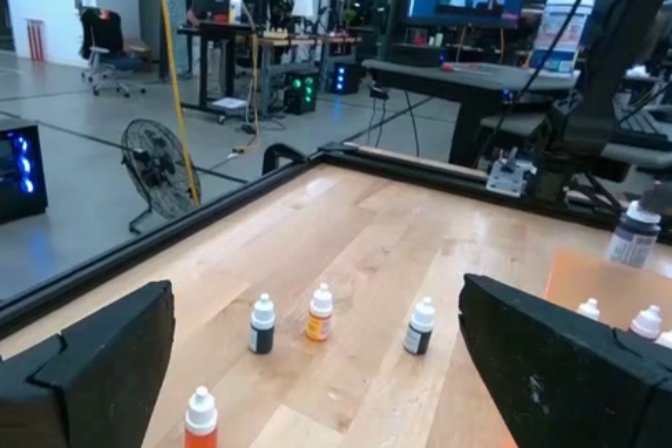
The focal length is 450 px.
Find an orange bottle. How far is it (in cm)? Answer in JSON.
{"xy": [201, 434], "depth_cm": 25.5}
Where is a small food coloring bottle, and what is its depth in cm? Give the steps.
Location: (322, 297)
Edges: (317, 340), (322, 284)
Size in pixels = sqrt((322 - 317)**2 + (340 - 284)**2) = 56 px
Real size ~ 4.7 cm
Distance = focal length * real size / size in pixels = 450 * 4.7 / 56 = 37.8 cm
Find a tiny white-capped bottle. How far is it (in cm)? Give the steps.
Location: (421, 329)
Edges: (413, 352), (429, 298)
Size in pixels = sqrt((429 - 413)**2 + (352 - 298)**2) = 56 px
Real size ~ 4.6 cm
Distance = focal length * real size / size in pixels = 450 * 4.6 / 56 = 37.0 cm
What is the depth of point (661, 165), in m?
0.790
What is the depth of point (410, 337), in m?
0.365
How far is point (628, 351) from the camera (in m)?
0.066
